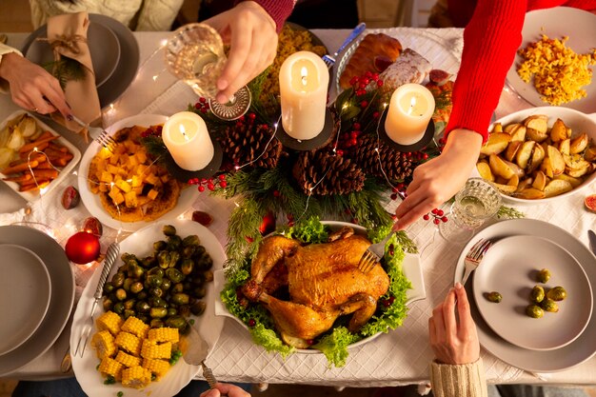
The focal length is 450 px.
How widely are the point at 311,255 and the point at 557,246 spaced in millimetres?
668

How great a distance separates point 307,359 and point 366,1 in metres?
2.37

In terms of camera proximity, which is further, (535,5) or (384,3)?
(384,3)

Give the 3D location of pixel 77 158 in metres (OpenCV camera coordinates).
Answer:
(-0.65, -0.12, 1.32)

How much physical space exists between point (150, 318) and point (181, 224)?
261 millimetres

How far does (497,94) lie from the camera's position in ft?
3.86

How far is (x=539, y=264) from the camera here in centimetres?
121

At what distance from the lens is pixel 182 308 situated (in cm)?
117

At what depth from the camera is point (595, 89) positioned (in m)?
1.36

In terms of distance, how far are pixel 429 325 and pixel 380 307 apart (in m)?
0.14

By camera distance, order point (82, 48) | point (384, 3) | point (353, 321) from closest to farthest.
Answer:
1. point (353, 321)
2. point (82, 48)
3. point (384, 3)

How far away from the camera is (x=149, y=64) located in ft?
4.84

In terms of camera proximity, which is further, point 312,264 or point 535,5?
point 535,5

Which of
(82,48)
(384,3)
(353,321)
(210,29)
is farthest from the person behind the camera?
(384,3)

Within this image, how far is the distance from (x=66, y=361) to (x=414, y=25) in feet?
7.60

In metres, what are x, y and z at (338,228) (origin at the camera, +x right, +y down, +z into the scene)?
(0.11, 0.08, 1.18)

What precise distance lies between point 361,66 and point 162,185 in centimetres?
68

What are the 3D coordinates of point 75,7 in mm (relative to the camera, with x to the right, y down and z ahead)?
(-765, -658, 1542)

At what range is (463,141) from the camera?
110cm

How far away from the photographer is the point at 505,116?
4.28 feet

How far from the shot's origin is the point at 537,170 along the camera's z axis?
127cm

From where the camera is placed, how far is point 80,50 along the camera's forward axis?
131 centimetres

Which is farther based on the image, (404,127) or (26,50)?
(26,50)
